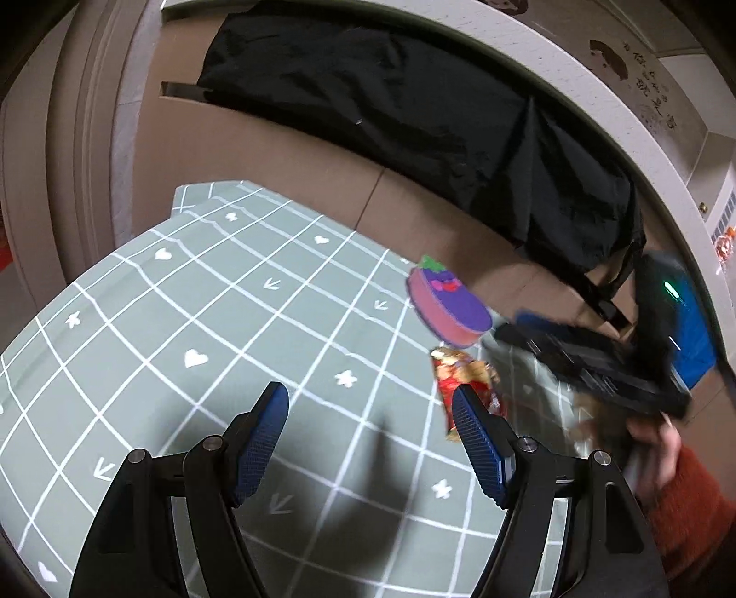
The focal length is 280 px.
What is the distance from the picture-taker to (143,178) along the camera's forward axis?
1.251 ft

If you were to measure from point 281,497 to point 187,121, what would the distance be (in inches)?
19.83

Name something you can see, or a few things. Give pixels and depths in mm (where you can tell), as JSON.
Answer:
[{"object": "sponge", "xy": [446, 308], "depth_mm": 260}, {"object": "orange-red sleeve", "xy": [686, 511]}]

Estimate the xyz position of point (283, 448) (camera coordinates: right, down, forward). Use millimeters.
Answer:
(-49, 79, 143)

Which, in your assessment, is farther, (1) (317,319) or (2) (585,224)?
(2) (585,224)

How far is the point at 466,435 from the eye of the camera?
3.65 inches

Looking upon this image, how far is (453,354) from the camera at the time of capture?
25.3 cm

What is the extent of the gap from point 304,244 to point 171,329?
167 mm

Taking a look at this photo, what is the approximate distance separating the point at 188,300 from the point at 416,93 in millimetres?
288

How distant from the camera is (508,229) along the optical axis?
25.4 cm

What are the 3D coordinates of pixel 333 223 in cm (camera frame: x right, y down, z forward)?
(-4.4, -11.0, 34.2)

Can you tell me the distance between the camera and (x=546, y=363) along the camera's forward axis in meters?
0.161

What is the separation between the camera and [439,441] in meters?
0.189

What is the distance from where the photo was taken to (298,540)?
0.107m

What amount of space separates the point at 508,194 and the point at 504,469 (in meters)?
0.258

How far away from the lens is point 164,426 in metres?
0.118

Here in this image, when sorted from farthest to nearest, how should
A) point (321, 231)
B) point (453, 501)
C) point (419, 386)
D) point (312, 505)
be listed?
1. point (321, 231)
2. point (419, 386)
3. point (453, 501)
4. point (312, 505)

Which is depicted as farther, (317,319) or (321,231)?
(321,231)
